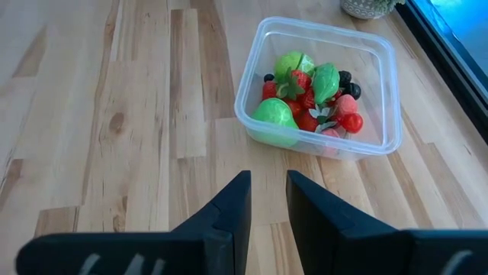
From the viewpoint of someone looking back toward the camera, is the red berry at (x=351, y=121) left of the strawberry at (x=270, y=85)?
yes
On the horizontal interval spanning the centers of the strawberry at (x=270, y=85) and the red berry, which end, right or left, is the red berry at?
right
